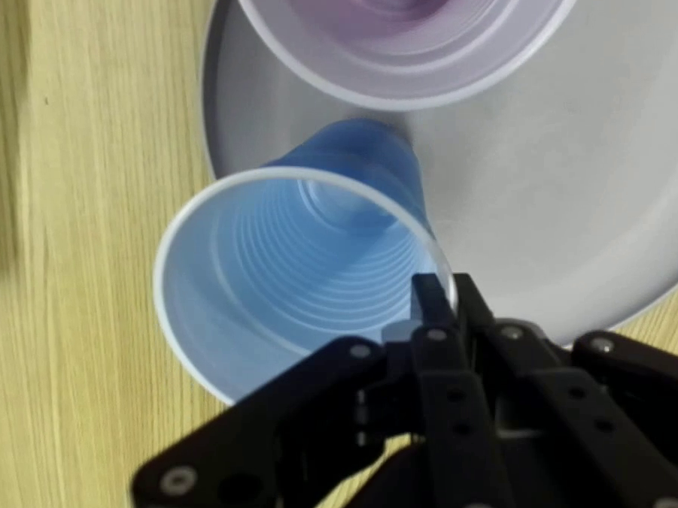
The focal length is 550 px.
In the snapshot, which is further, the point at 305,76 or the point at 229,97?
the point at 229,97

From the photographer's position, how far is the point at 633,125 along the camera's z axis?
259 millimetres

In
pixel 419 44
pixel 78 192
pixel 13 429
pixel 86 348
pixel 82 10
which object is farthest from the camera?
pixel 13 429

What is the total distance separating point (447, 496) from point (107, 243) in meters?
0.289

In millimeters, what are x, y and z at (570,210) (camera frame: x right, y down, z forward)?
(118, -23, 280)

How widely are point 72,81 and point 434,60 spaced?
19.7 centimetres

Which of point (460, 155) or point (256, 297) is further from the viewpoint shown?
point (460, 155)

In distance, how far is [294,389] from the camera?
0.106m

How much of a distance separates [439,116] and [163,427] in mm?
275

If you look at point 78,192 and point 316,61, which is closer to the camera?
point 316,61

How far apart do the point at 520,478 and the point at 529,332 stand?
0.047m

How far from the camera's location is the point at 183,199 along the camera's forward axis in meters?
0.302

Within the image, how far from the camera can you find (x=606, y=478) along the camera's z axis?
0.076m

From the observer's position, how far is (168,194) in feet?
0.987

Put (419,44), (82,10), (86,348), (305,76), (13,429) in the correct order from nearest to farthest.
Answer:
(305,76)
(419,44)
(82,10)
(86,348)
(13,429)

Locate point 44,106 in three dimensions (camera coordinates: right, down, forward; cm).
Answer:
(-15.2, -7.7, 28.6)

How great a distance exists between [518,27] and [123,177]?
8.80 inches

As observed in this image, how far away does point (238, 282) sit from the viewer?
0.650 ft

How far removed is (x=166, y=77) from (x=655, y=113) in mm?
236

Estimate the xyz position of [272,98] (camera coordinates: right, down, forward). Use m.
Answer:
(-0.032, -0.076, 0.269)

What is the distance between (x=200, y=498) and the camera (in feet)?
0.261

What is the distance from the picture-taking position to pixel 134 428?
1.247 ft

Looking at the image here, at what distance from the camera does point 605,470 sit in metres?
0.077
